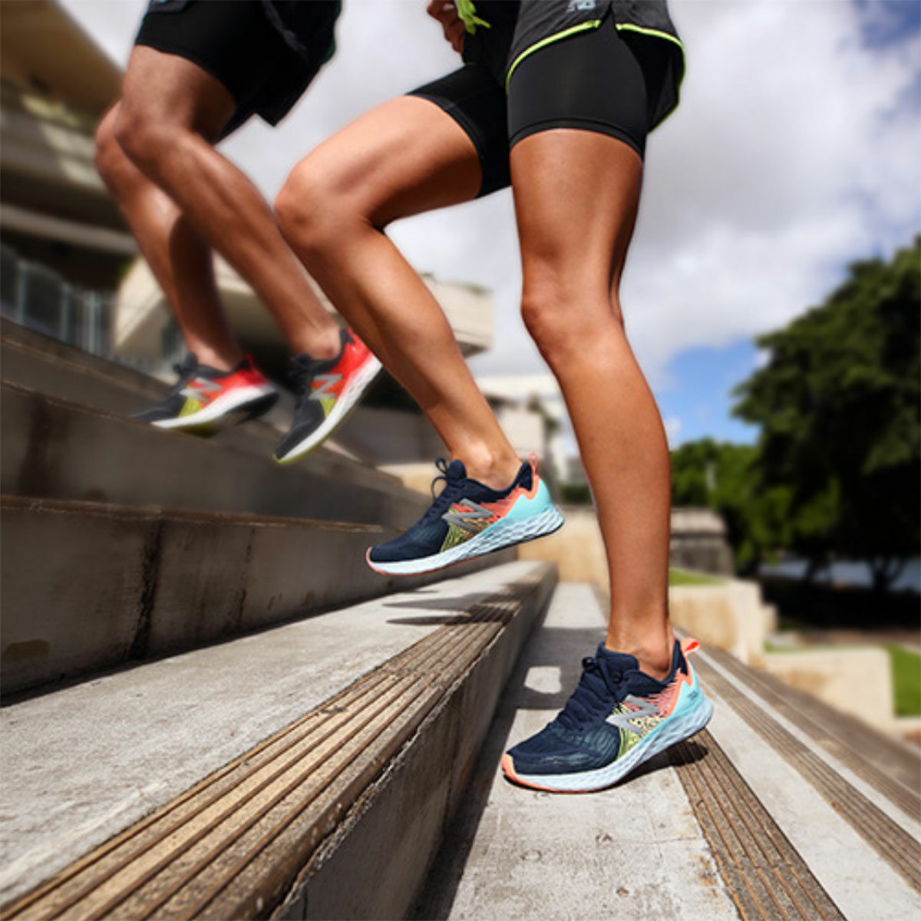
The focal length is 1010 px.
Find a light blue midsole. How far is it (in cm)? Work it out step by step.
Location: (640, 751)
Endpoints: (531, 784), (712, 704)
Apparent size = sqrt((712 - 531)^2 + (784 - 704)^2) = 198 px
Actual size: about 23.7 cm
Distance = focal length * actual size / apparent size = 1010 * 23.7 / 198 = 120.9 cm
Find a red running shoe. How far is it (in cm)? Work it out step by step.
Location: (211, 397)
Endpoints: (132, 414), (272, 386)
Apparent size = sqrt((272 - 132)^2 + (414 - 386)^2) = 143 px
Actual size: about 25.7 cm
Distance = focal length * actual size / apparent size = 1010 * 25.7 / 143 = 181.5 cm
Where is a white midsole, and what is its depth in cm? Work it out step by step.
Location: (478, 544)
Endpoints: (373, 568), (561, 516)
Apparent size = sqrt((561 - 373)^2 + (568 - 516)^2) = 195 px
Actual size: about 27.6 cm
Distance = focal length * actual size / apparent size = 1010 * 27.6 / 195 = 143.0 cm
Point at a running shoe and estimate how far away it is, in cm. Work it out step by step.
Location: (611, 723)
Endpoints: (513, 780), (695, 675)
Apparent size = sqrt((695 - 513)^2 + (780 - 675)^2) = 210 px
Actual size: about 25.1 cm
Distance = focal length * actual size / apparent size = 1010 * 25.1 / 210 = 120.7 cm
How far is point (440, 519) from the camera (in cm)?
143.9
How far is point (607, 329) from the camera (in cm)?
125.1
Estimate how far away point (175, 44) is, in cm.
161.9
